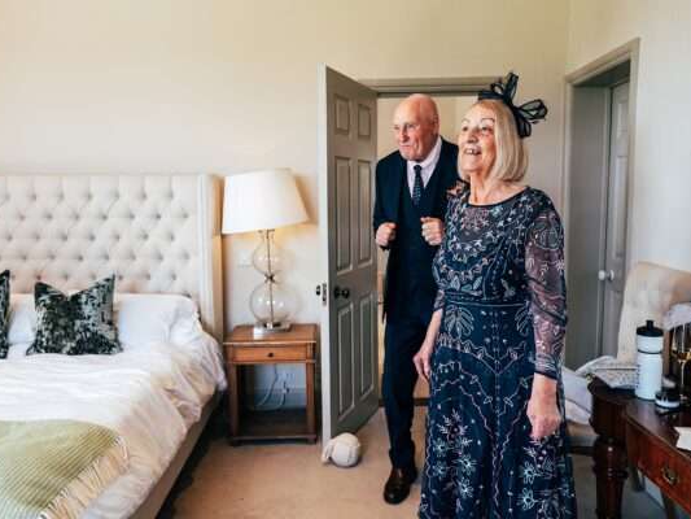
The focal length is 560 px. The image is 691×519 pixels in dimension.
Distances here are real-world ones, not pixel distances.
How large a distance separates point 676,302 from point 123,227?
9.27 ft

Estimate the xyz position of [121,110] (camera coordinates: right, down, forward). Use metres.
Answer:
(-1.36, -0.90, 3.36)

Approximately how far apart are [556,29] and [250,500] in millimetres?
3110

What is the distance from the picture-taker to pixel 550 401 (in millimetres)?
1513

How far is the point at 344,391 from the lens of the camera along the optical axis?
308 centimetres

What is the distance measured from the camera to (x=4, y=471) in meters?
1.47

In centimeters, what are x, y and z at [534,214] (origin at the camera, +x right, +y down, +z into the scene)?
(52, -12, 154)

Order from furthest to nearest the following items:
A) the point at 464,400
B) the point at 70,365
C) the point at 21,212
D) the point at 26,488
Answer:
1. the point at 21,212
2. the point at 70,365
3. the point at 464,400
4. the point at 26,488

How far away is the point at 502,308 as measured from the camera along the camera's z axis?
5.28 feet

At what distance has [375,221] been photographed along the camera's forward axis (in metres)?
2.67

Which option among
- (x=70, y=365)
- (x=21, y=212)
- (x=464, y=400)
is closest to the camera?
(x=464, y=400)

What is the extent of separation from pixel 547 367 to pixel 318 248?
213 centimetres

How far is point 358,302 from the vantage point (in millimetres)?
3257

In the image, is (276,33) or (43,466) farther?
(276,33)

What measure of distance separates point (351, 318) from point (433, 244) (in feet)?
3.33

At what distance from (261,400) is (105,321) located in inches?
45.4

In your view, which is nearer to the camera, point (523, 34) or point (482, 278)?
point (482, 278)

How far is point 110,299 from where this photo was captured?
2906 millimetres

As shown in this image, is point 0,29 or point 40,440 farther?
point 0,29

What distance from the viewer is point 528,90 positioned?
11.2 feet

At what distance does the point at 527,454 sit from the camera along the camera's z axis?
158 centimetres

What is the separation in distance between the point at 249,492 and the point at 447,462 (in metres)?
1.26

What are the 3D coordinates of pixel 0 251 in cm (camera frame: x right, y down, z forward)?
(-206, -5, 329)
